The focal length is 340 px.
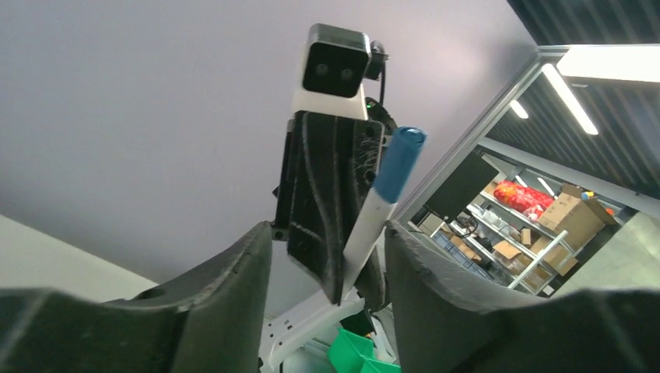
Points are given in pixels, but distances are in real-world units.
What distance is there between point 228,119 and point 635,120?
3412 millimetres

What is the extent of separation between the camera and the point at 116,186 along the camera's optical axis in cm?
67.1

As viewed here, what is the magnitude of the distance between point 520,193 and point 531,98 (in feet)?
3.96

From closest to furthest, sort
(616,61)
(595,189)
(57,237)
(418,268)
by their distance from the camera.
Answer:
(418,268), (616,61), (57,237), (595,189)

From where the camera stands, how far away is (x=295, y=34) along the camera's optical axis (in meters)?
0.65

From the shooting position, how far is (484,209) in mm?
4414

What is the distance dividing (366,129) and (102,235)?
2.299 ft

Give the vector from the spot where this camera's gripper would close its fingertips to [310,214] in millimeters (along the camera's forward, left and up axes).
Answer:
(72, 13, 0)

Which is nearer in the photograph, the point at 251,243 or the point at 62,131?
the point at 251,243

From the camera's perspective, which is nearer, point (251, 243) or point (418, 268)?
point (418, 268)

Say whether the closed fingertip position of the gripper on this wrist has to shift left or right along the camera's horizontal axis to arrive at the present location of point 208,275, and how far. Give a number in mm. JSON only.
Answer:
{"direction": "left", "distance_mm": 30}

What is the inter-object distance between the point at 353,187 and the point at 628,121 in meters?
3.62

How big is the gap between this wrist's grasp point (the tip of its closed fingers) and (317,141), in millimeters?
83

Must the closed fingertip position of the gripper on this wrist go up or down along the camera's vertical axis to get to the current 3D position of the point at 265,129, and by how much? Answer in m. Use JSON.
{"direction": "up", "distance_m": 0.141}

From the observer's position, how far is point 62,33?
0.56 meters

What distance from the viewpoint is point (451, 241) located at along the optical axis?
4.44 meters

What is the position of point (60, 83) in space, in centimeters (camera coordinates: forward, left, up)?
(58.6, 48.0, 18.5)

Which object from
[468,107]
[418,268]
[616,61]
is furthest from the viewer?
[468,107]

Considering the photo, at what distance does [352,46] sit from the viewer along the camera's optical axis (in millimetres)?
220

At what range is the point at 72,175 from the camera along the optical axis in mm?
643

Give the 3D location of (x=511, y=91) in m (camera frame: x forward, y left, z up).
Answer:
(0.778, -0.422, 0.227)

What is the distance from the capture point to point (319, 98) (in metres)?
0.24

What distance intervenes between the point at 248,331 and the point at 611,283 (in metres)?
4.54

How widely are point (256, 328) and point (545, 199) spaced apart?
4648mm

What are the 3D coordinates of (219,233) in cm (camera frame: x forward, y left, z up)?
(76.4, 25.6, -10.5)

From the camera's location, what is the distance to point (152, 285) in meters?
0.68

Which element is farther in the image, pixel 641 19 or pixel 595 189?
pixel 595 189
